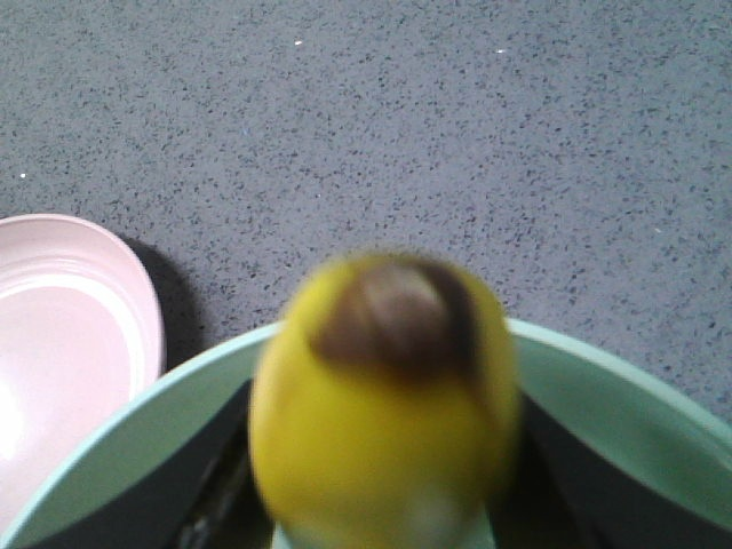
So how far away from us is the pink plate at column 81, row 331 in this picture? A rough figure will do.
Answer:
approx. 27 cm
